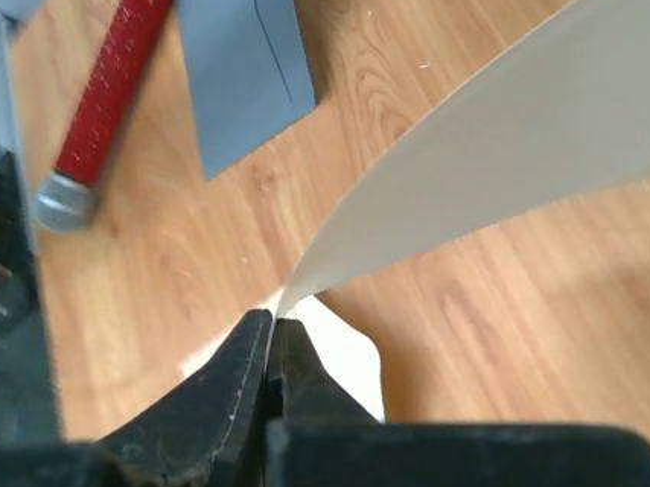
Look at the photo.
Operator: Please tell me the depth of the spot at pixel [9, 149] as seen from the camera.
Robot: Its depth is about 70.4 centimeters.
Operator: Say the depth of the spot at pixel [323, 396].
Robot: About 9.5 centimeters from the camera.
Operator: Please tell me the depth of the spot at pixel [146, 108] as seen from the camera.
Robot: About 56.0 centimeters from the camera.
